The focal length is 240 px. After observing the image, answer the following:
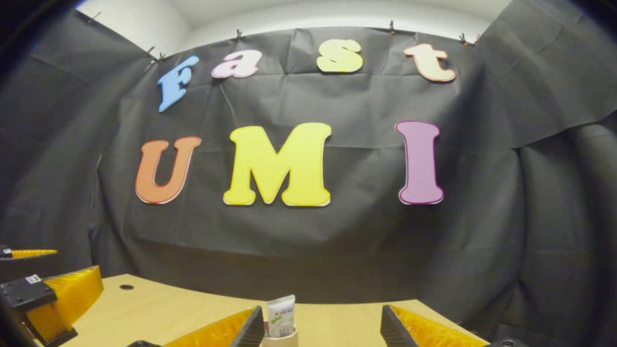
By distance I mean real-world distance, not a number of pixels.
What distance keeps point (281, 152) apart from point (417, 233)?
50.9 cm

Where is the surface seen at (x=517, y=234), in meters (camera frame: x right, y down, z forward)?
(0.692, 0.195, 0.518)

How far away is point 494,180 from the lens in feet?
1.983

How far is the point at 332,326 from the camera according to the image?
16.84 inches

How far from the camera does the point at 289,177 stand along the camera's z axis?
0.728 metres

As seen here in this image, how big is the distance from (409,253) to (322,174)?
0.374 m

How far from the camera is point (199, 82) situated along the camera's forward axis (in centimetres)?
94.7

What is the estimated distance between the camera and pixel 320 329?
0.413 m

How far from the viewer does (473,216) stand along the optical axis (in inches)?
23.05

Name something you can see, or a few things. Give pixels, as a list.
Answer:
- white toothpaste tube (281,315)

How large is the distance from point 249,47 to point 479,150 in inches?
44.41

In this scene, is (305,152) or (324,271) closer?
(324,271)

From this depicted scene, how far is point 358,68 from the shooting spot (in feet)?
2.858

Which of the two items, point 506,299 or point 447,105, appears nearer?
point 506,299

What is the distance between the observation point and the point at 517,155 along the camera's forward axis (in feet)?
1.969

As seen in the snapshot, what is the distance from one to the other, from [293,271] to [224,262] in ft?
0.733

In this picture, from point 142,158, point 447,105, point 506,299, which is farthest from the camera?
point 142,158

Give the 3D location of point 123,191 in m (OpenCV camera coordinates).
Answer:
(-0.830, 0.050, 0.806)
